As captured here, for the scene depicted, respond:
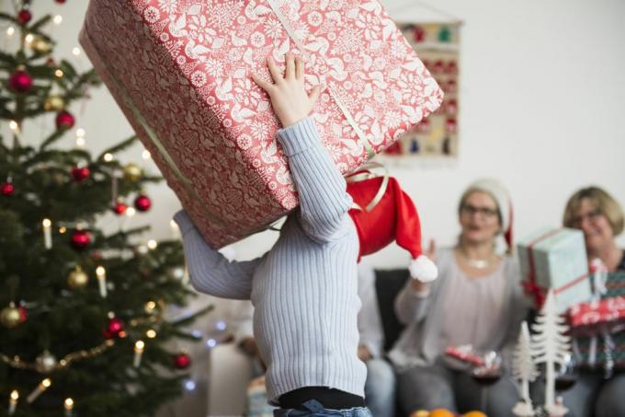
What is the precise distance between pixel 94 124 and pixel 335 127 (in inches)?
100

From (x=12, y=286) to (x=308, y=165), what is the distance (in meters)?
1.58

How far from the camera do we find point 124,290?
2.79 metres

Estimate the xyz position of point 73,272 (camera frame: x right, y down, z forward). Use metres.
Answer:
(-0.82, 0.22, 2.54)

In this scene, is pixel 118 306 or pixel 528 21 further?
pixel 528 21

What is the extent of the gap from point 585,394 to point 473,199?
866 mm

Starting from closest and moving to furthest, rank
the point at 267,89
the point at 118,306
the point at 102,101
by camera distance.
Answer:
the point at 267,89, the point at 118,306, the point at 102,101

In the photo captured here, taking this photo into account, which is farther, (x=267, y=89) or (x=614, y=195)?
(x=614, y=195)

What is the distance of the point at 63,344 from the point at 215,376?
2.16ft

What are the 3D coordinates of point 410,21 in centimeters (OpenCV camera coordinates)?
(47, -90, 357)

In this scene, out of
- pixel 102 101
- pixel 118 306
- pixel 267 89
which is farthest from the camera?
pixel 102 101

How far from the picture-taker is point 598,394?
2.74 meters

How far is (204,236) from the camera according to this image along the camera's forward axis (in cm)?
149

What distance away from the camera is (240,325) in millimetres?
3164

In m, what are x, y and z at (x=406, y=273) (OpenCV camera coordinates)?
(0.42, 0.29, 3.34)

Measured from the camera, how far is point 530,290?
110 inches

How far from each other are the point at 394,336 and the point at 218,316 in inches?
34.0

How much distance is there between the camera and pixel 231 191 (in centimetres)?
127

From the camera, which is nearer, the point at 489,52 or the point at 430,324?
the point at 430,324

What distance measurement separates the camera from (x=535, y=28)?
363cm

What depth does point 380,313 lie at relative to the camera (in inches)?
130

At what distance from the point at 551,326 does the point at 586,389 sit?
723 millimetres

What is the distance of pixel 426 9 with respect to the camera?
11.7 ft
